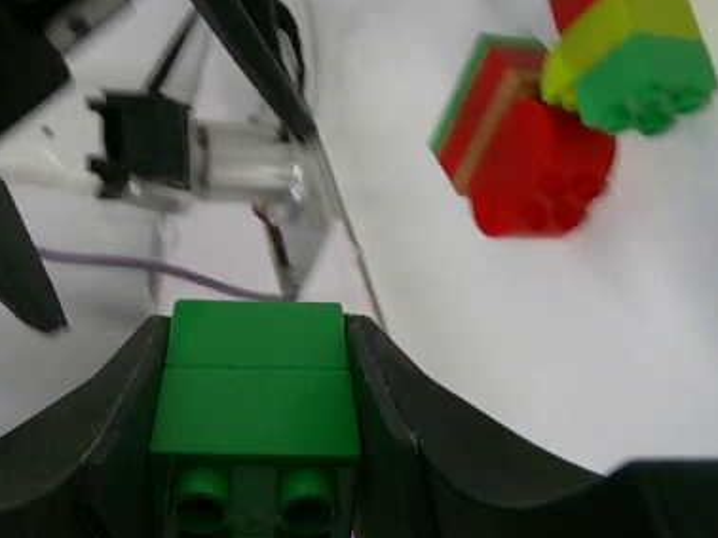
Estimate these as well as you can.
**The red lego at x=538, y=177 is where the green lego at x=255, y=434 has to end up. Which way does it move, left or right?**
right

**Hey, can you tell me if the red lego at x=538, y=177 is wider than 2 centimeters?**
yes

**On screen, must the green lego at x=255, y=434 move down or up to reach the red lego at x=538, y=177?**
up

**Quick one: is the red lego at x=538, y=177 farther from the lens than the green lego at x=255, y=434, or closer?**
farther

